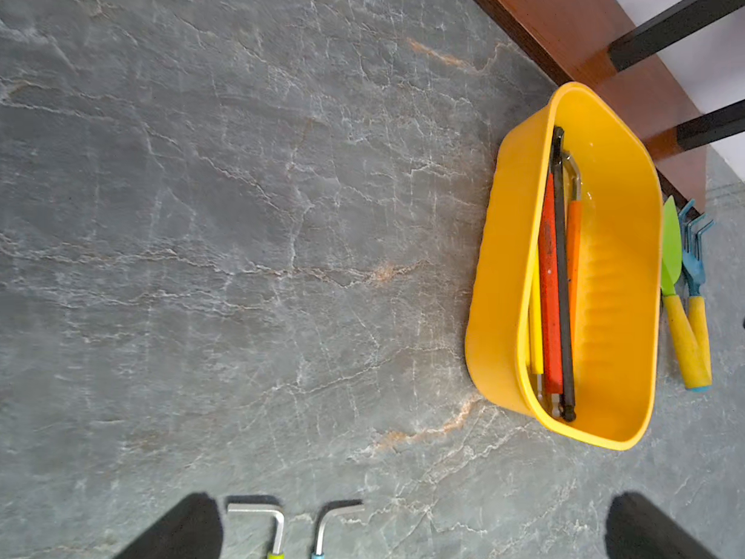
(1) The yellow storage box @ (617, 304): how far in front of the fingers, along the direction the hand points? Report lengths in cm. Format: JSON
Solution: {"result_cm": 24.9}
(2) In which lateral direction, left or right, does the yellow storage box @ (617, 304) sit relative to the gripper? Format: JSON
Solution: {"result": "right"}
